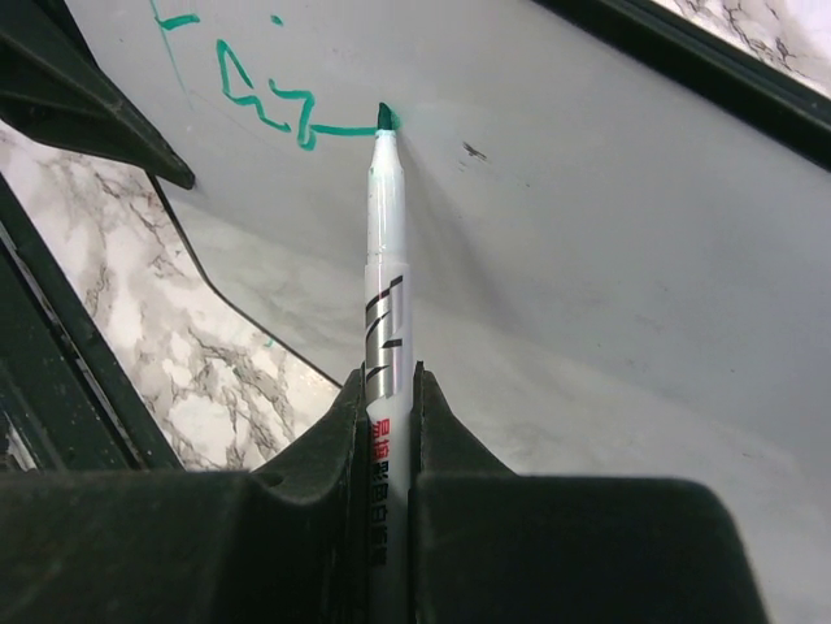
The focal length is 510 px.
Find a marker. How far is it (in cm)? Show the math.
Position in the image: (387, 369)
Endpoints: (365, 363), (413, 363)
Apparent size = 413 − 365 = 48 px
True size ≈ 1.0 cm
Distance from the camera = focal length × true size / apparent size = 510 × 1.0 / 48 = 10.6 cm
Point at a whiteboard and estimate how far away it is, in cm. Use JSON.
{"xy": [621, 252], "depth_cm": 11.4}
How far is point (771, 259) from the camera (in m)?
0.09
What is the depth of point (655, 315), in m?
0.12
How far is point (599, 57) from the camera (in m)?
0.09
